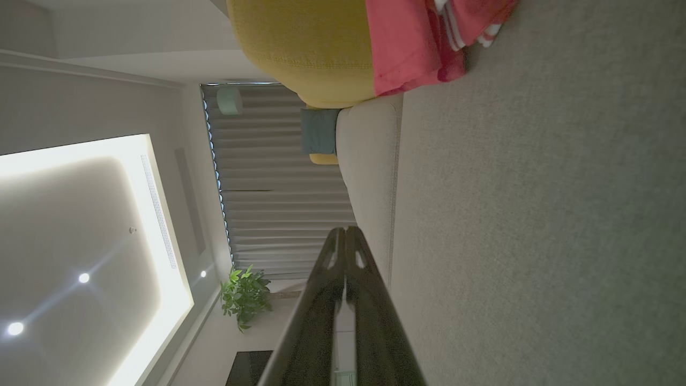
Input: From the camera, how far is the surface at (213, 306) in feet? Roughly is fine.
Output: Around 13 feet
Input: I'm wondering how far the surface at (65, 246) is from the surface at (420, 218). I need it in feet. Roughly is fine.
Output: Around 9 feet
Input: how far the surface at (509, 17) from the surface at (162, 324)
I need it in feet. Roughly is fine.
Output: Around 13 feet
